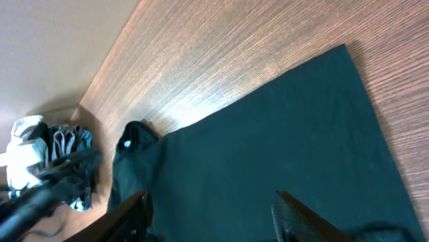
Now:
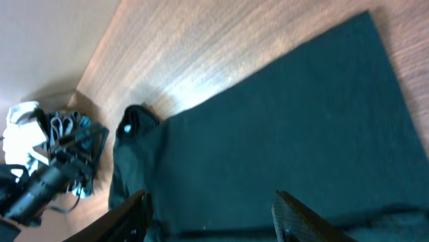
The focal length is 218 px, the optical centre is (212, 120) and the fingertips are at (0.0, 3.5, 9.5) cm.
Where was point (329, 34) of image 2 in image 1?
[312, 62]
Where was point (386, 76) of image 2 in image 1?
[363, 102]
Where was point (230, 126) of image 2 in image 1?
[225, 143]
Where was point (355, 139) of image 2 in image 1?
[338, 160]
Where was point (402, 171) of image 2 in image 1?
[380, 191]
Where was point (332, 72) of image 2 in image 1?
[316, 97]
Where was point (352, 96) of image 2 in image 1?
[335, 120]
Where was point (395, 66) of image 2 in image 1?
[370, 93]
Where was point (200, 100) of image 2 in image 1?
[197, 119]
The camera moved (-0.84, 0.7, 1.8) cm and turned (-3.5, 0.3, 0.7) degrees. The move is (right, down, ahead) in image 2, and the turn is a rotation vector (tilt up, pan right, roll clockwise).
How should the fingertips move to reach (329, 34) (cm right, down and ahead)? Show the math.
Match in image 1: (312, 62)
Lens distortion: small
Without the rotation = (312, 62) rotated by (3.5, -0.3, -0.7) degrees = (312, 46)
Shift in x = 312 − 329 = -17 px
Pixels from centre = 312 − 212 = 100 px
Depth = (focal length × move right − pixels from centre × move ahead) / shift = (218 × (-0.84) − 100 × 1.8) / (-17) = (-183.12 − 180) / (-17) = -363.12 / (-17) = 21.4 cm
Right of the camera = (x − centre x) × depth / focal length = (329 − 212) × 21.4 / 218 = 11.5 cm
Down from the camera = (y − centre y) × depth / focal length = (34 − 120) × 21.4 / 218 = -8.4 cm
From the fingertips = (right, down, depth) − fingertips = (11.5, -8.4, 21.4) − (0.0, 3.5, 9.5) = (11.5, -11.9, 11.9) cm
Would closing now pinch that exact spot? no
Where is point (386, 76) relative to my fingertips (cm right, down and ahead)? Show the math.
Match in image 1: (363, 102)
Lens distortion: small
Without the rotation = (363, 102) rotated by (3.5, -0.3, -0.7) degrees = (362, 87)
Shift in x = 362 − 386 = -24 px
Pixels from centre = 362 − 212 = 150 px
Depth = (focal length × move right − pixels from centre × move ahead) / shift = (218 × (-0.84) − 150 × 1.8) / (-24) = (-183.12 − 270) / (-24) = -453.12 / (-24) = 18.9 cm
Right of the camera ≈ 15.3 cm
Down from the camera ≈ -3.8 cm
From the fingertips = (right, down, depth) − fingertips = (15.3, -3.8, 18.9) − (0.0, 3.5, 9.5) = (15.3, -7.3, 9.4) cm
Would closing now pinch that exact spot? no
